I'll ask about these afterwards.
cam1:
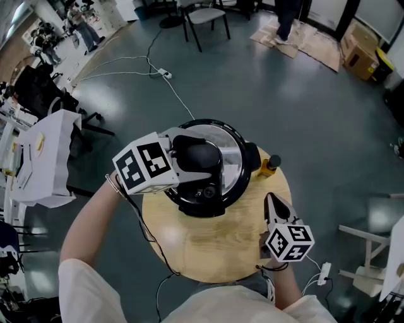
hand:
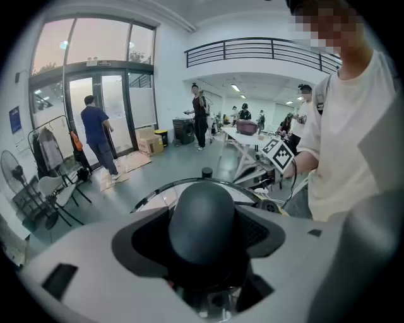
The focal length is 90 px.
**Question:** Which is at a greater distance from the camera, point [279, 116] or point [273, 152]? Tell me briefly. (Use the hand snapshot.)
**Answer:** Checking point [279, 116] against point [273, 152], the farther from the camera turns out to be point [279, 116].

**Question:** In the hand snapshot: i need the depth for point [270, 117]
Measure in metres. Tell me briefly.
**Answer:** The distance from the camera to point [270, 117] is 5.25 m.

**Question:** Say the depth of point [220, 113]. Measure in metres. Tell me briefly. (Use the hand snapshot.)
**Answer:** Along the camera's viewing axis, point [220, 113] is 5.89 m out.

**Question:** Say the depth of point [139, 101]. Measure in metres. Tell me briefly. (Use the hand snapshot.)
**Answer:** The camera is separated from point [139, 101] by 2.35 m.

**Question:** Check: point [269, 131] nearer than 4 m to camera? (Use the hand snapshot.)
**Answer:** No.

